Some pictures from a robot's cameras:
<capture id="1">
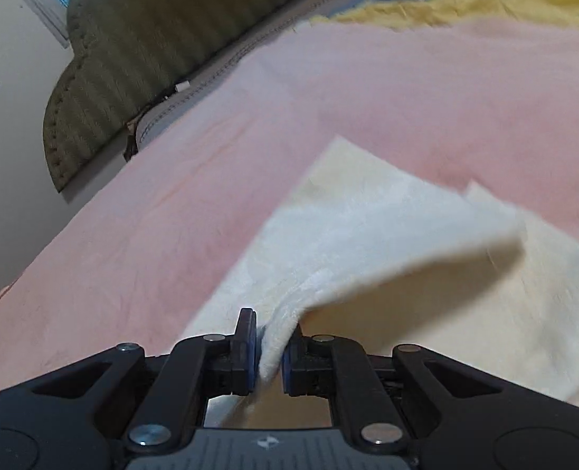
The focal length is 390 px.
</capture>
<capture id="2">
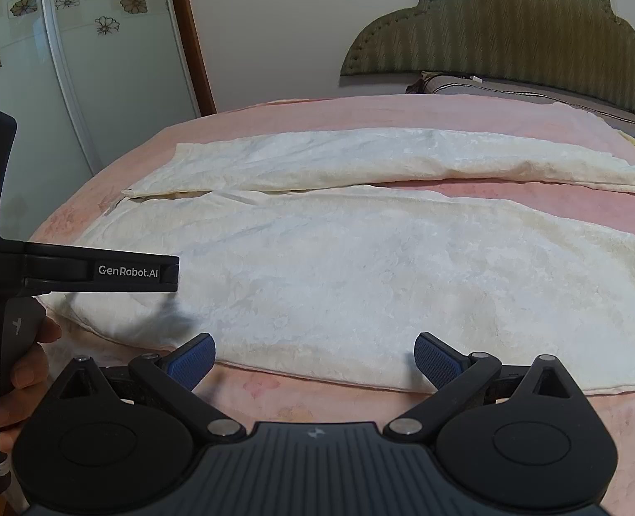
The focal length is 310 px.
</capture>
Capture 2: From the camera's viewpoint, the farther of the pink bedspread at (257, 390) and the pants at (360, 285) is the pants.
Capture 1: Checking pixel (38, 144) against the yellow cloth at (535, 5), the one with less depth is the yellow cloth at (535, 5).
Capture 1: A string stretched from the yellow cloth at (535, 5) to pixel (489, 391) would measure 41.9 cm.
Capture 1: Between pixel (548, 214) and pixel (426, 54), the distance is 23.8 cm.
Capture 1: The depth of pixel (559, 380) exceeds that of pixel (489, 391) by 4.2 cm.
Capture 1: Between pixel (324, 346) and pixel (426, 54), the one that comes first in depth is pixel (324, 346).
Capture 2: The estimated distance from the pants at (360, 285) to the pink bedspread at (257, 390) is 9.6 cm.
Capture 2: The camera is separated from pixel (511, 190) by 27.0 cm.
